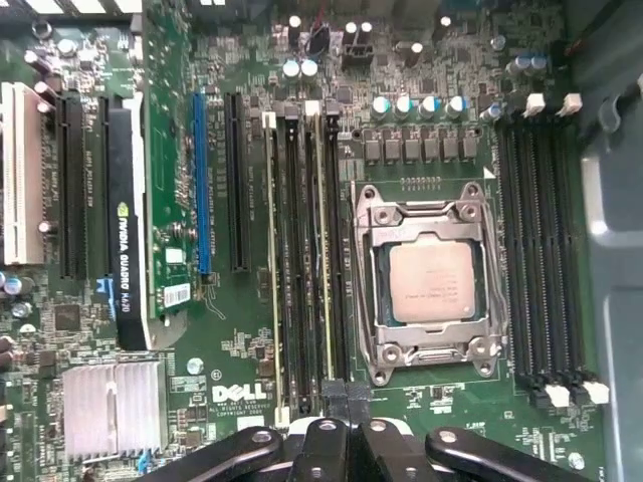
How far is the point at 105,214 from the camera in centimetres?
19.8

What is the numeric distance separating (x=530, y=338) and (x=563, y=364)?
0.020m

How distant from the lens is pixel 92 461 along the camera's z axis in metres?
0.192

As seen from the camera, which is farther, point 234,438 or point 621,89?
point 621,89

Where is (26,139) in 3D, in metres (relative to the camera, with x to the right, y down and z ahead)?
(-0.139, -0.051, 0.187)

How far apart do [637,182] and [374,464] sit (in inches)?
7.45

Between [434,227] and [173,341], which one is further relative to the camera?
[434,227]

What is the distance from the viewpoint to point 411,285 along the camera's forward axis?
20.1 cm

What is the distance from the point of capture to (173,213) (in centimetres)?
15.5

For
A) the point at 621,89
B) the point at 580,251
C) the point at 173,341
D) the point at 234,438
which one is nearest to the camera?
the point at 234,438

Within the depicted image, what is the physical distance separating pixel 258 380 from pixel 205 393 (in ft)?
0.089

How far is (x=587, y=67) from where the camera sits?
21.1cm

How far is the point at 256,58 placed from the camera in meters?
0.209

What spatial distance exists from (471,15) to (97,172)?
8.57 inches

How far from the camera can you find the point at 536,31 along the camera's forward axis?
0.221m

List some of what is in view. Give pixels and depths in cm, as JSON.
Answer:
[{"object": "motherboard", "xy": [232, 382], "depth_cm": 20.0}, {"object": "CPU socket", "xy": [432, 282], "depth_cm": 20.2}, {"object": "finned heatsink", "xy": [112, 403], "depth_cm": 18.6}, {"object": "graphics card", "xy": [126, 231], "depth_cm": 13.2}]

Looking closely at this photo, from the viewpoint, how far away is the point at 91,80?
0.203 meters

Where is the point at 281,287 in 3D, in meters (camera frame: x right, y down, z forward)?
(-0.019, 0.021, 0.202)
